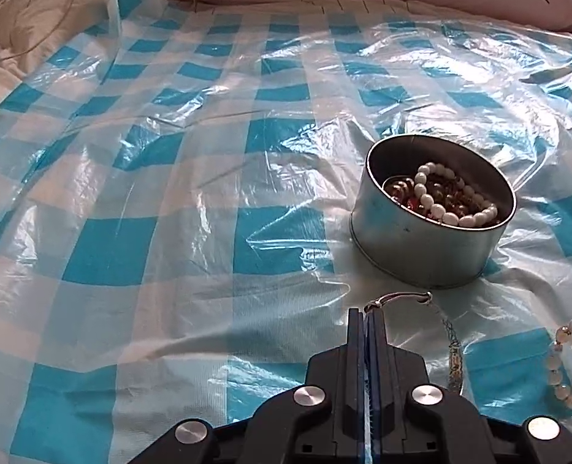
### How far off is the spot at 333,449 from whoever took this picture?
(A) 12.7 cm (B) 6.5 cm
B

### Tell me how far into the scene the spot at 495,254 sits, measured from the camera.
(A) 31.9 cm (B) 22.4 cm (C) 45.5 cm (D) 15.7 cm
B

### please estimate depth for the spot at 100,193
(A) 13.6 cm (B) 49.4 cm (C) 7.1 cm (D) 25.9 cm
D

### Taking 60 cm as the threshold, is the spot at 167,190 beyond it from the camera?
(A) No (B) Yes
A

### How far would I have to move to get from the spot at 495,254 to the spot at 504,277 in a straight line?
2.2 cm

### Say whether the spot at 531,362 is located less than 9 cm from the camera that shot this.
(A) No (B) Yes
A

